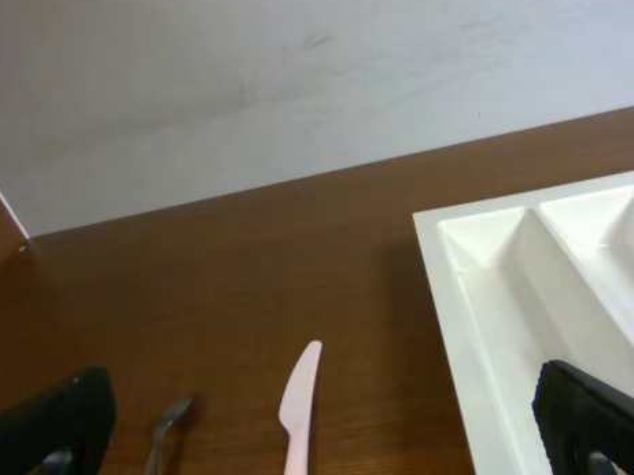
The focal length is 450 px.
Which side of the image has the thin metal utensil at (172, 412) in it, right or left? left
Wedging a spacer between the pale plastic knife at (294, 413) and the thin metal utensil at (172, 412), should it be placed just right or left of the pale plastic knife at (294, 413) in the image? left
